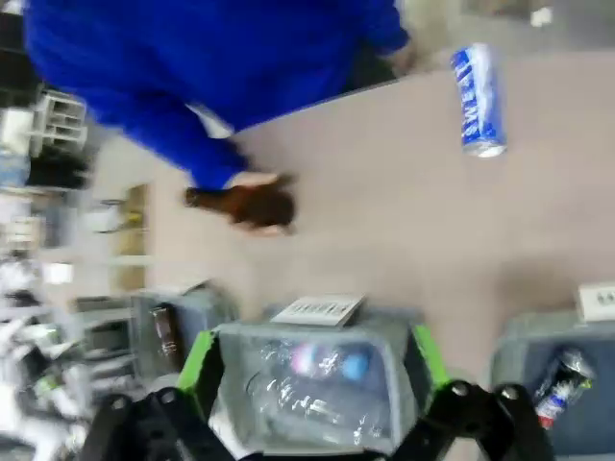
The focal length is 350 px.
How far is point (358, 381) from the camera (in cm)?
46.1
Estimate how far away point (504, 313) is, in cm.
35.8
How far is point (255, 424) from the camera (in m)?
0.53
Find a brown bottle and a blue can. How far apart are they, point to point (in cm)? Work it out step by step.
Brown bottle: pixel (261, 206), depth ≈ 50.1 cm
Blue can: pixel (483, 138), depth ≈ 33.4 cm
Offset in the image plane ≈ 26.7 cm
Depth offset = 50.1 − 33.4 = 16.7 cm
Straight-line distance = √(offset in the image plane² + depth offset²) = √(26.7² + 16.7²) = 31.5 cm
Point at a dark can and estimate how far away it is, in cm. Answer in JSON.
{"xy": [569, 376], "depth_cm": 26.7}
